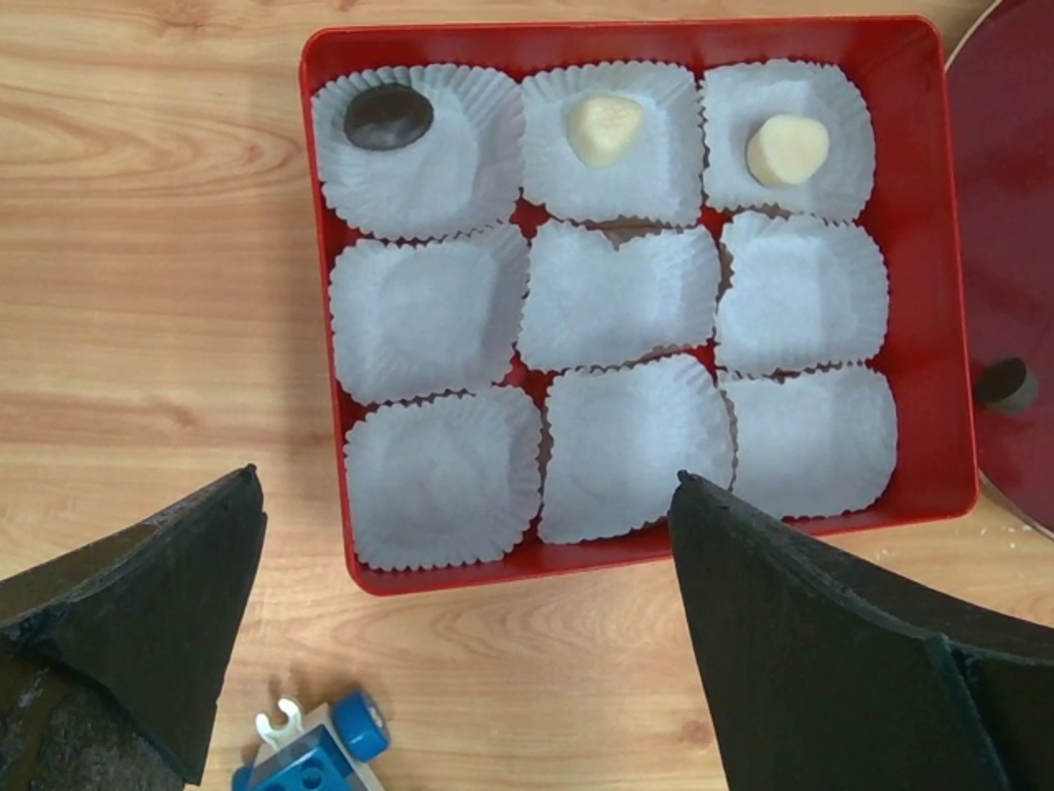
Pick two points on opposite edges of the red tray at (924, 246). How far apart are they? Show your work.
True size: about 25.6 cm
Edges: (327, 315), (958, 256)
Size in the image = sqrt((958 - 327)^2 + (315 - 256)^2) = 634 px
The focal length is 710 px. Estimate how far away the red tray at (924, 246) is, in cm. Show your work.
Distance from the camera = focal length * true size / size in the image = 710 * 25.6 / 634 = 28.7 cm
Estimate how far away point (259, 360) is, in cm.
30.1
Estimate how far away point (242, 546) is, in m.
0.136
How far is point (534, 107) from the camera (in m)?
0.300
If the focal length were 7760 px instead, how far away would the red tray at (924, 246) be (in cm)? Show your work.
Distance from the camera = focal length * true size / size in the image = 7760 * 25.6 / 634 = 313.3 cm
